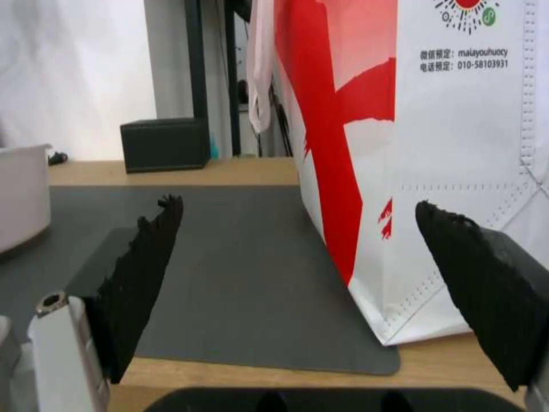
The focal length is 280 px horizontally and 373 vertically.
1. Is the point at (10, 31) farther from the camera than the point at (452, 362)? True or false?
true
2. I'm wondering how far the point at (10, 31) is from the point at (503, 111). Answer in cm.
about 118.9 centimeters
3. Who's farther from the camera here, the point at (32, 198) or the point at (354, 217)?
the point at (32, 198)
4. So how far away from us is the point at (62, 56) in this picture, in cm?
about 82.8 centimeters
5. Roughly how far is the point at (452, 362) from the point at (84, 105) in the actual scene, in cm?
about 103.1 centimeters
